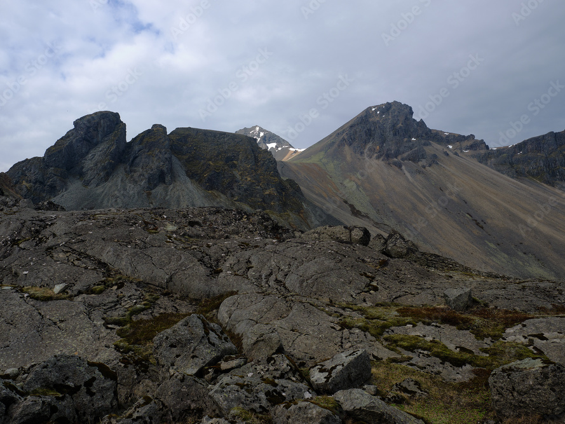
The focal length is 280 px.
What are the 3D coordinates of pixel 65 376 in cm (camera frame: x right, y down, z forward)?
(-974, 742, 1202)

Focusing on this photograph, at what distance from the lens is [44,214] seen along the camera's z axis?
36.9 m

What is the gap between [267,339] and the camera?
645 inches

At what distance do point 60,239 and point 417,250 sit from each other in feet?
154

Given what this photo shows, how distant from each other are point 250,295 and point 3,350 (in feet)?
55.9

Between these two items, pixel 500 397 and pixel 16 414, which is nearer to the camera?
pixel 16 414

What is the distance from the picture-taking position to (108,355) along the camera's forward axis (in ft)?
55.7

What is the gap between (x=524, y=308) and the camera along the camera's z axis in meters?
25.5

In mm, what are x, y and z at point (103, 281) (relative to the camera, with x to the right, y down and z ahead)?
(-17500, 6822, 26268)

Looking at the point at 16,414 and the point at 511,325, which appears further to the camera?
the point at 511,325

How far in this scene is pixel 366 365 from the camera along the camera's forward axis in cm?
1397

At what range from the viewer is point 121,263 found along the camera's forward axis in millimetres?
29166

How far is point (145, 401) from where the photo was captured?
35.2ft

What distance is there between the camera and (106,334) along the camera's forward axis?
19463mm

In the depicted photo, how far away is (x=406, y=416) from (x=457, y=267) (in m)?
38.9

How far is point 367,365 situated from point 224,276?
62.4 ft

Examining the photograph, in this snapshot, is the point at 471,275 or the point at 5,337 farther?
the point at 471,275

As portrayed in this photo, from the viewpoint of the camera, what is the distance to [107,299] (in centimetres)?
2384

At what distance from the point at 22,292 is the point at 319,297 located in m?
26.7

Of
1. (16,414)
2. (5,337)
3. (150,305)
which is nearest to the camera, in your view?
(16,414)

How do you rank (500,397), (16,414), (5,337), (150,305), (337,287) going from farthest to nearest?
(337,287) → (150,305) → (5,337) → (500,397) → (16,414)

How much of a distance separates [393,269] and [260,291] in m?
17.0

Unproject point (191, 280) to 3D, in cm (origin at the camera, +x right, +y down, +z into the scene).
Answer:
(-953, 717, 2849)
